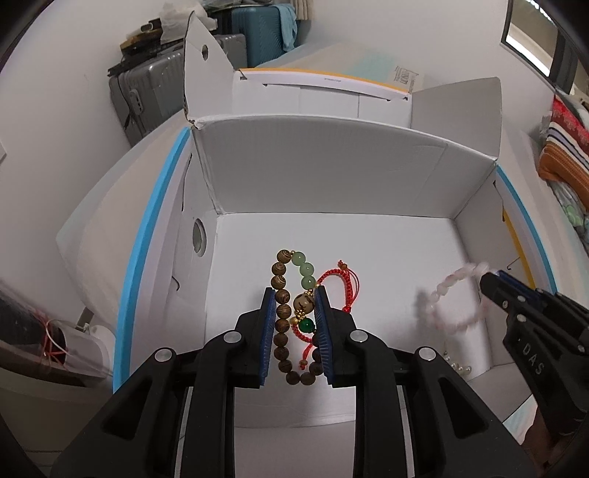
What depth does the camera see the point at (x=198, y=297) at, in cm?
18.0 centimetres
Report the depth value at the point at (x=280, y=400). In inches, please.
6.2 inches
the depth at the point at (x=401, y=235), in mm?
251 millimetres
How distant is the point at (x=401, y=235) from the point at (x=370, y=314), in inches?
4.3 inches
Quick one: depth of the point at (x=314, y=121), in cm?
16.1 centimetres
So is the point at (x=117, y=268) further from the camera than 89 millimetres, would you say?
yes
